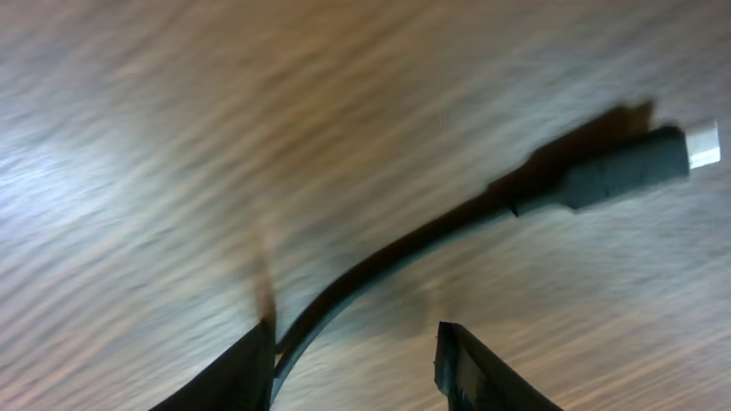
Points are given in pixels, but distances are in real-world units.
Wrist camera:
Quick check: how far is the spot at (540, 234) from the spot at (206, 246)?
approximately 7.9 cm
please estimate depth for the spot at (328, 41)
approximately 6.4 cm
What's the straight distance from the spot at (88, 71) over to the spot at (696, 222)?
approximately 14.0 cm
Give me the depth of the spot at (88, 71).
approximately 6.2 cm
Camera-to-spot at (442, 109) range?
approximately 7.3 cm
